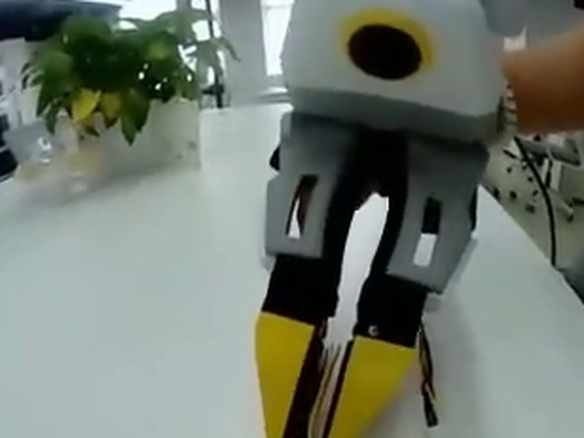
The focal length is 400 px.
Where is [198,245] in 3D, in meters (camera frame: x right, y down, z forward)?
(-0.085, 0.022, 0.359)

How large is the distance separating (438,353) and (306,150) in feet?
0.44

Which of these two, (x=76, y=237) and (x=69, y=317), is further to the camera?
(x=76, y=237)

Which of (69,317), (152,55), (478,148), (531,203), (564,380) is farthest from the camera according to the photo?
(531,203)

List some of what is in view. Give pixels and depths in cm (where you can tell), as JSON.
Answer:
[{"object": "loose cable", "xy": [431, 408]}, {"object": "potted plant", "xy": [124, 74], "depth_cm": 58.3}]

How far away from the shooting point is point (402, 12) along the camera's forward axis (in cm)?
10.4

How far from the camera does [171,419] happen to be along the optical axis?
168 mm

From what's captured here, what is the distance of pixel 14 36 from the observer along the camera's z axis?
4.98 m

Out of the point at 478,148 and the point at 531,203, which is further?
the point at 531,203

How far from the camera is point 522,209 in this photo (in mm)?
2696

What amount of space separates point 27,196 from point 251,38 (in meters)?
5.14

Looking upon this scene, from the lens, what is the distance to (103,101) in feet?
1.84

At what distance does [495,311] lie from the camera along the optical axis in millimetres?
240

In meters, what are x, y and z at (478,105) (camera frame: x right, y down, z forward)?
(0.062, -0.042, 0.123)

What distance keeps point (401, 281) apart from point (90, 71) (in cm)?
62.6

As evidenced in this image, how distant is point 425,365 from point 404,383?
0.02 m

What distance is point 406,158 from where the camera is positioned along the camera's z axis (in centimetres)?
15.2

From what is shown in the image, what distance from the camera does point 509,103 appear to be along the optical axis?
0.638 ft
